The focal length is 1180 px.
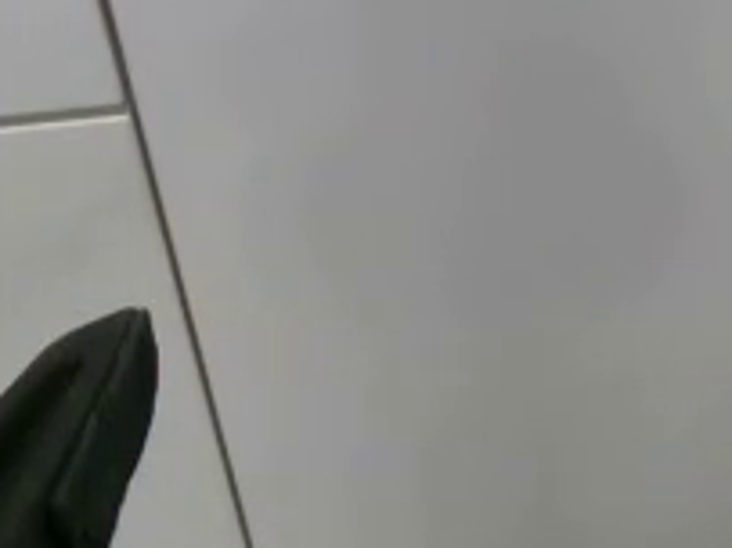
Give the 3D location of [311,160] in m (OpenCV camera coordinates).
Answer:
(-0.014, -0.030, 0.338)

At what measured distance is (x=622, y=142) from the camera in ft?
1.130

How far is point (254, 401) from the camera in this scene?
397mm

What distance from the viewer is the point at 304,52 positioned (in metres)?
0.316

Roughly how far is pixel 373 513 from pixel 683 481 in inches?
4.87

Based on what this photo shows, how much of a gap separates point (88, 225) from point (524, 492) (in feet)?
0.638

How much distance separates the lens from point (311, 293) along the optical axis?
1.210 feet

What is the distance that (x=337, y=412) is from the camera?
40.6 centimetres

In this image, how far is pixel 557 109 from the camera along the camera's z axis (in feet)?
1.100

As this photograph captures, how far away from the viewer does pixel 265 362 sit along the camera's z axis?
0.387 meters

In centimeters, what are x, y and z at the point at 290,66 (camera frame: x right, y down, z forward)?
(-1.8, -5.2, 31.8)

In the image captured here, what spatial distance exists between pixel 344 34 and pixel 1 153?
94 mm

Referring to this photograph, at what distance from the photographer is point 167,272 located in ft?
1.175

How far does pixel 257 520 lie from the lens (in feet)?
1.437

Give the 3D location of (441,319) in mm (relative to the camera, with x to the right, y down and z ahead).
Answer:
(25, 15, 382)
